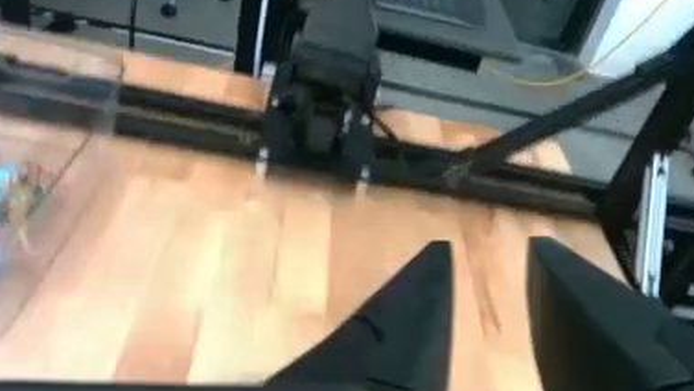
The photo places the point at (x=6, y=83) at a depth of 61.5 centimeters.
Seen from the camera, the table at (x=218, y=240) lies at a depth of 54.9 centimeters.
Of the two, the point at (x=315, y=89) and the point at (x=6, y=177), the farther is the point at (x=315, y=89).
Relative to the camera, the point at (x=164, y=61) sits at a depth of 77.0 centimeters.
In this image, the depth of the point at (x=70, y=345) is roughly 43.9 centimeters.
